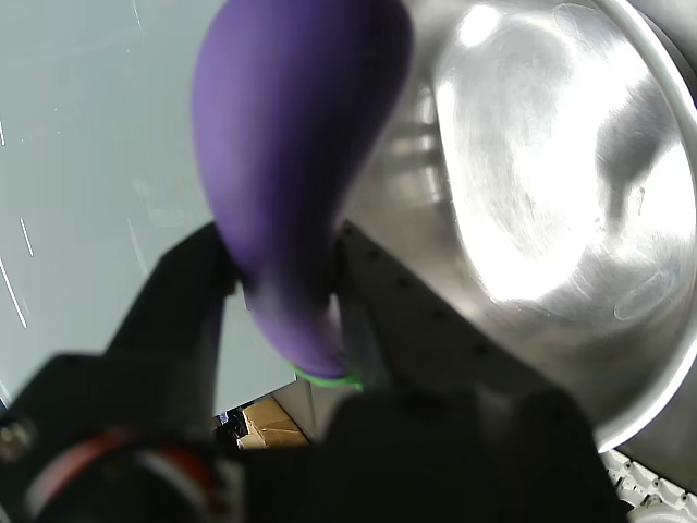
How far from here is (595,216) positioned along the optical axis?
0.684 feet

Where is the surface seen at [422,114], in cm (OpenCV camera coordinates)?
(4.9, -8.7, 25.8)

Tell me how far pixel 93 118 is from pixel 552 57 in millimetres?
364

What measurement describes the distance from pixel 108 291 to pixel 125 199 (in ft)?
0.309

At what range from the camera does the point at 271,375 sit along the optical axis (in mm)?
564

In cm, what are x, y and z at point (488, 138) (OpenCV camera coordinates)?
(8.4, -7.0, 24.2)

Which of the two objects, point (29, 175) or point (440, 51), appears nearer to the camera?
point (440, 51)

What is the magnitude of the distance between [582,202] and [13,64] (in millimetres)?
444

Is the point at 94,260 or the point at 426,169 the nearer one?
the point at 426,169

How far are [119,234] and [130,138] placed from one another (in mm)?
92

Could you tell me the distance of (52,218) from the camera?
365mm

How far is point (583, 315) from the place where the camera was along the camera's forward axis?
0.227 m

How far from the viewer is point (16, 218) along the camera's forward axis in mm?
345

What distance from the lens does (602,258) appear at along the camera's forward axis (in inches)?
8.34

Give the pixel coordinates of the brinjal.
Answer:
[295, 163]

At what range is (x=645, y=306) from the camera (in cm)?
19.3

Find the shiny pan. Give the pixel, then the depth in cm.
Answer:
(545,196), 22.9 cm

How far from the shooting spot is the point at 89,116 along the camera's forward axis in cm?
35.3
